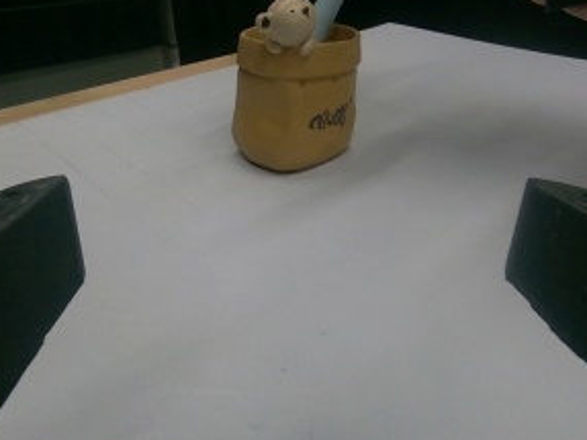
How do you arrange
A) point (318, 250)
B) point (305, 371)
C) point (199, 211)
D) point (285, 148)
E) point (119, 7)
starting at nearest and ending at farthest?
1. point (305, 371)
2. point (318, 250)
3. point (199, 211)
4. point (285, 148)
5. point (119, 7)

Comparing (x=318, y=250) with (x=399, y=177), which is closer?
(x=318, y=250)

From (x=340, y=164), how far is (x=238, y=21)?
192.9 cm

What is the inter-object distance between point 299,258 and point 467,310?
7.8 centimetres

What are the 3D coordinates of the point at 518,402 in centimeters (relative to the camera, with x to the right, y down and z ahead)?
(7.8, 6.3, 15.7)

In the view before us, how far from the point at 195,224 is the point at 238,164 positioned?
71 mm

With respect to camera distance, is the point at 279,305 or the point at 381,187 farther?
the point at 381,187

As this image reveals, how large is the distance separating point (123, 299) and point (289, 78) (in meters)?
0.149

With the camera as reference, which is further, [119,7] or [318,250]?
[119,7]

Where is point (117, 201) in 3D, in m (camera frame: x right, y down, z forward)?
(-0.103, -0.011, 0.256)

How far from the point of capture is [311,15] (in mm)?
234

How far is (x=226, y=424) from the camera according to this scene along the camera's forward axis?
0.477 ft

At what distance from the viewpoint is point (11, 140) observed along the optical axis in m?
0.320

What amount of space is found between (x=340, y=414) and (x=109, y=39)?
1.797 meters

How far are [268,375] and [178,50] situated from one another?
187.0 cm

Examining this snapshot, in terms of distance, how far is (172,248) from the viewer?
220 millimetres

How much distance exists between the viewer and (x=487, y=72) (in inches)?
18.48

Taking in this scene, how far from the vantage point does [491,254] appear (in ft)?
0.731

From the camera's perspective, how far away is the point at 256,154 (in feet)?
0.926

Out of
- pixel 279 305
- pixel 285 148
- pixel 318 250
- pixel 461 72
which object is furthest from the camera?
pixel 461 72

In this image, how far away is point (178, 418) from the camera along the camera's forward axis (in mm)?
146

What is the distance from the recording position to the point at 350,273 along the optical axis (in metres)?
0.210

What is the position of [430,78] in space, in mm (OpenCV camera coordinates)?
(137, -141, 451)
